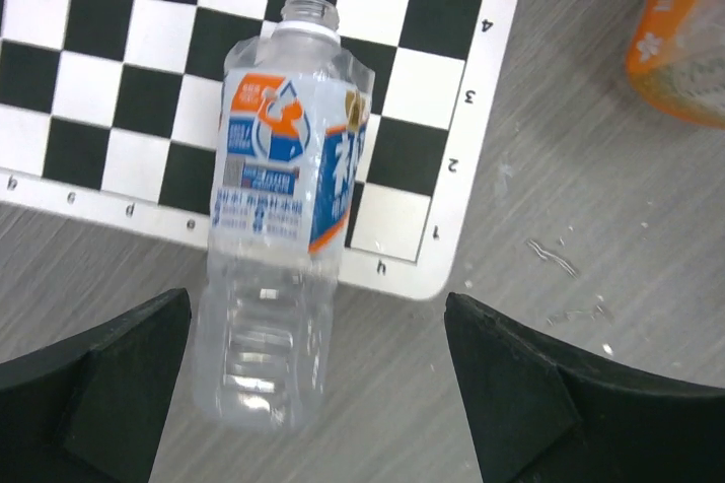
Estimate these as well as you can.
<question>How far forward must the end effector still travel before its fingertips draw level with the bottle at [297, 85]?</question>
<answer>The bottle at [297, 85]: 78 millimeters.</answer>
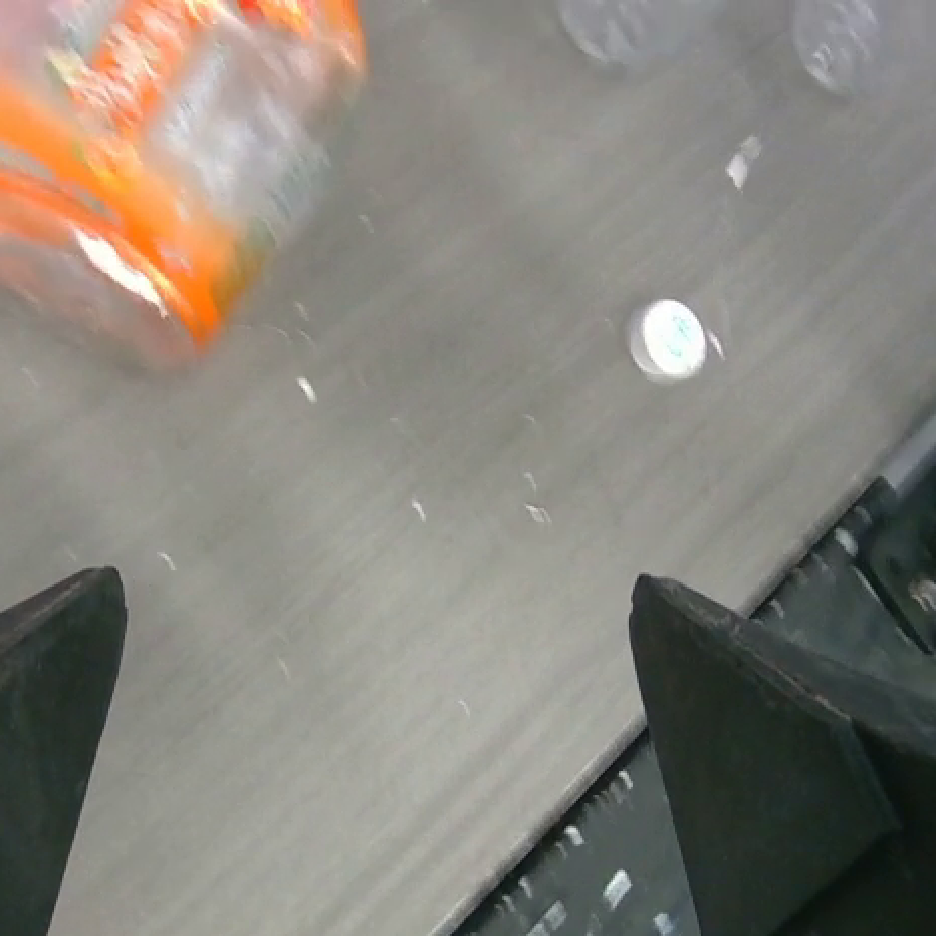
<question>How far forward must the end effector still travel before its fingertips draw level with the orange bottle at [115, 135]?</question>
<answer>The orange bottle at [115, 135]: 157 millimeters.</answer>
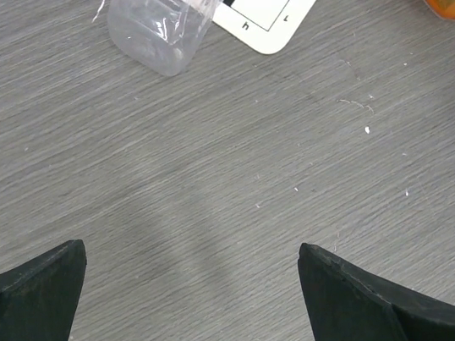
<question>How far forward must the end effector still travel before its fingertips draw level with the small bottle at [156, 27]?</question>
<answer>The small bottle at [156, 27]: 157 millimeters.</answer>
